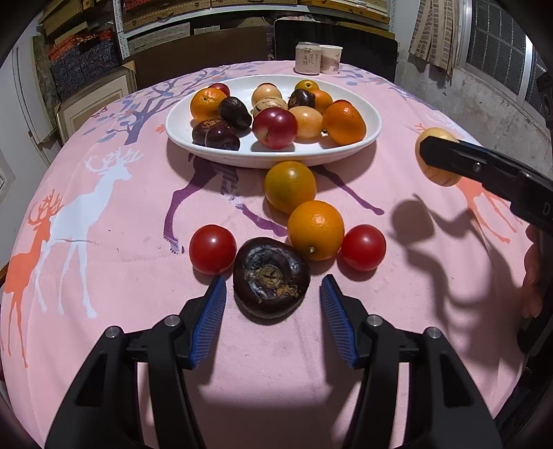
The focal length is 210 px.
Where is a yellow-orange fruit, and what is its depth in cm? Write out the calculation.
Location: (290, 186)
Edges: (267, 199), (311, 171)
Size in pixels = sqrt((311 - 267)**2 + (199 - 171)**2) = 52 px
Real size ~ 3.6 cm
Depth = focal length * real size / size in pixels = 210 * 3.6 / 52 = 14.5 cm
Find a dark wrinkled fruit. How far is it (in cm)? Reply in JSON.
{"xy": [271, 281], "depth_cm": 10.9}
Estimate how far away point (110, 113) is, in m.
0.349
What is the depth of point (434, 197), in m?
0.167
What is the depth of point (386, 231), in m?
0.148
